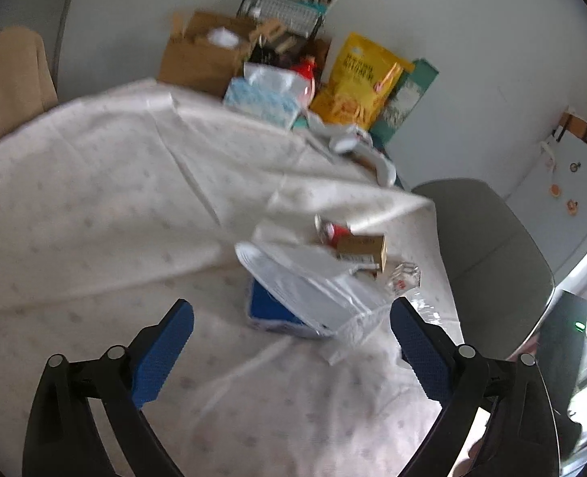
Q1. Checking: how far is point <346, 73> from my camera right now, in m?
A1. 0.568 m

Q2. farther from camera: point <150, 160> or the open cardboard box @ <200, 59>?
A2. The open cardboard box @ <200, 59>

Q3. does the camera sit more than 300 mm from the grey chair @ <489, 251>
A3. Yes

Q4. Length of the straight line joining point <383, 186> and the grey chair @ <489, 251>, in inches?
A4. 12.6 in

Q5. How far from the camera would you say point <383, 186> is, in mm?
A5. 455 mm

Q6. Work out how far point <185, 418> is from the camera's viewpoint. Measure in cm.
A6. 10.9 cm

